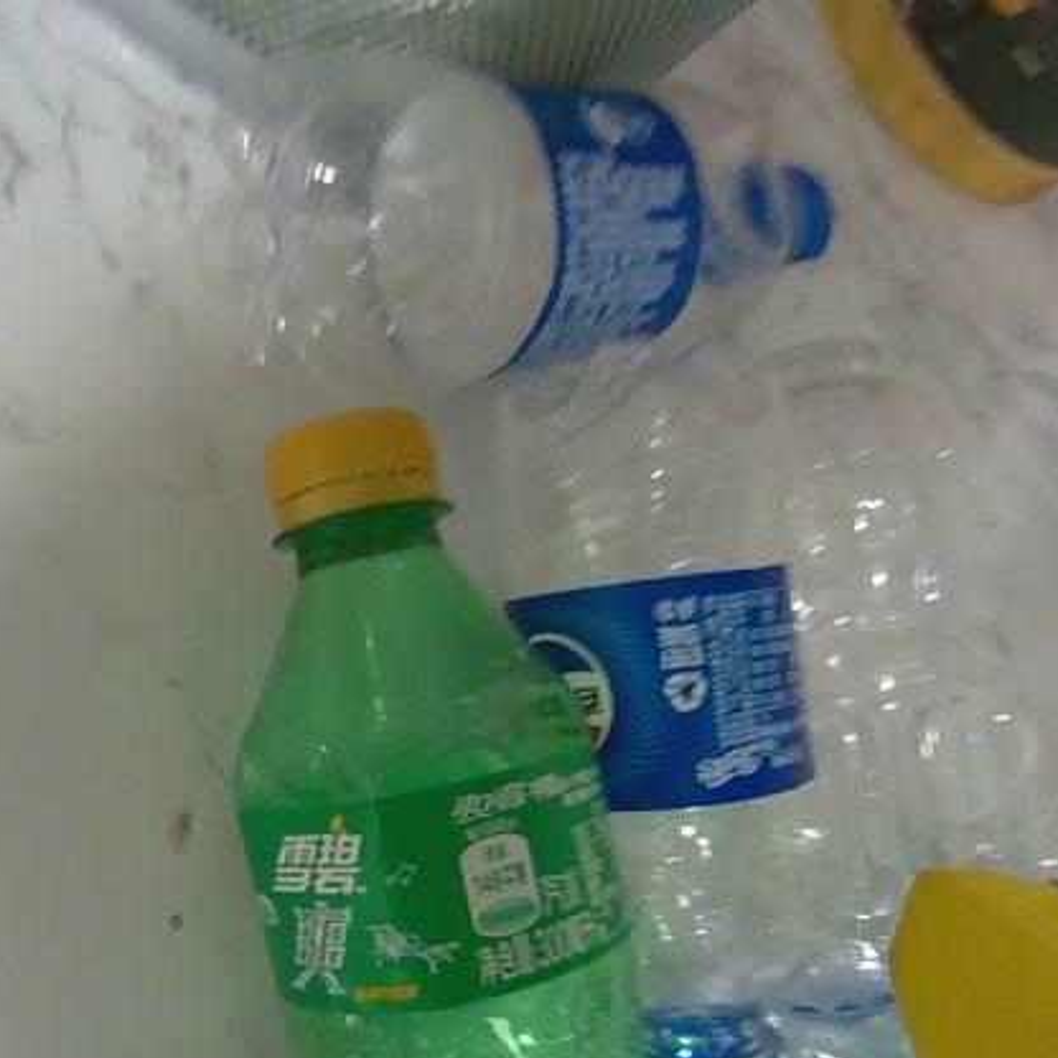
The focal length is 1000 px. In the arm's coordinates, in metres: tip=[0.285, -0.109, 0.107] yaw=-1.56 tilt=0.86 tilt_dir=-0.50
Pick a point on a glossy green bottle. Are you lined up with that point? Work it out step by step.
Glossy green bottle: pixel (425, 865)
Where the gripper would land if lowered vertically: (128, 867)
Error right in the image ≈ 0.027 m
Error up in the image ≈ 0.002 m
Image right, in the arm's axes = (cos(yaw), sin(yaw)) = (cos(-1.56), sin(-1.56)) = (0.011, -1.000)
Image up, in the arm's axes = (-sin(yaw), cos(yaw)) = (1.000, 0.011)
Move = error right · image right + error up · image up = 0.027 · (0.011, -1.000) + 0.002 · (1.000, 0.011) = (0.002, -0.027) m
Target = tip + move = (0.285, -0.109) + (0.002, -0.027) = (0.287, -0.136) m
Length of the move = √(0.002² + (-0.027)²) = 0.027 m
Lined up (within 0.02 m)? 0.027 ≥ 0.02, so no
